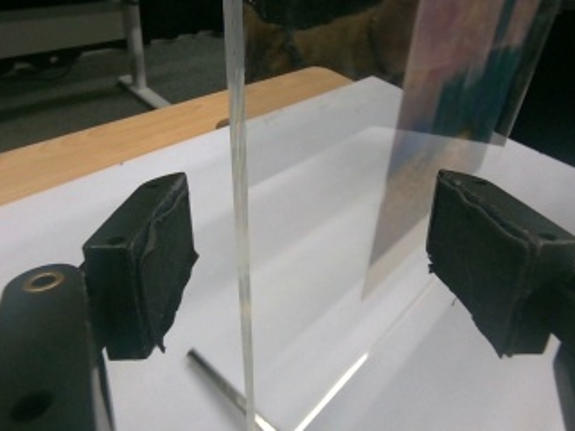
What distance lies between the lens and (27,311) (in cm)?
6.1

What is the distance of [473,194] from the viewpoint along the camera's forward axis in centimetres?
9.0

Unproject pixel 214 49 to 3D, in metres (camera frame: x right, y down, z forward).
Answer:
(-0.457, -1.045, 2.444)

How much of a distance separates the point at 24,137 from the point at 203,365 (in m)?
1.623

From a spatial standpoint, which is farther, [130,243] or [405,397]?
[405,397]

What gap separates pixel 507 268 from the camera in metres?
0.077

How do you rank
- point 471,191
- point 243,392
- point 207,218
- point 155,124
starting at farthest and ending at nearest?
point 155,124 → point 207,218 → point 243,392 → point 471,191

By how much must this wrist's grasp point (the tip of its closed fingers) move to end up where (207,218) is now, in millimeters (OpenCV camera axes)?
(-68, 7, 203)

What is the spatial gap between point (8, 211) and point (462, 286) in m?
0.313

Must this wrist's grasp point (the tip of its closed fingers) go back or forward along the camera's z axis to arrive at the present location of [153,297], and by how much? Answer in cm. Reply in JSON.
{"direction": "back", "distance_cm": 2.9}

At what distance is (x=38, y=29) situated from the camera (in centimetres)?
141.7

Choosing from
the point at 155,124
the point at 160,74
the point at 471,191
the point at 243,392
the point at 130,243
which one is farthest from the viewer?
the point at 160,74

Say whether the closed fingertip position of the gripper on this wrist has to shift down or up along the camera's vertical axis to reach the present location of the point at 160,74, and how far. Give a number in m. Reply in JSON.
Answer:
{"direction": "up", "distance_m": 0.738}

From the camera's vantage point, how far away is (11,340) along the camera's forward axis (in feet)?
0.183

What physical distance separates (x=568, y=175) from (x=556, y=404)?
323 millimetres

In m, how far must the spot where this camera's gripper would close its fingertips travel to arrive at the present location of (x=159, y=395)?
0.155

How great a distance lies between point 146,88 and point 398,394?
6.185ft

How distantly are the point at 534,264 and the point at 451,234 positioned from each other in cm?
2.7

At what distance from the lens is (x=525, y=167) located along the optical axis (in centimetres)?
45.2

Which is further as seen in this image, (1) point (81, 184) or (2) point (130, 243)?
(1) point (81, 184)

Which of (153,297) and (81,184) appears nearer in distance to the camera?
(153,297)

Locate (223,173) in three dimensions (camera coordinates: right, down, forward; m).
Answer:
(-0.059, -0.039, 0.359)

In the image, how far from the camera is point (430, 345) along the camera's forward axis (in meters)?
0.252

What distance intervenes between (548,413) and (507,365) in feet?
0.105

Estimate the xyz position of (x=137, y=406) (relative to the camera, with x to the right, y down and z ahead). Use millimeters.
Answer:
(-76, 98, 197)

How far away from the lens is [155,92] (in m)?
1.884

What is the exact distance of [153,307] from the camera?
0.078 m
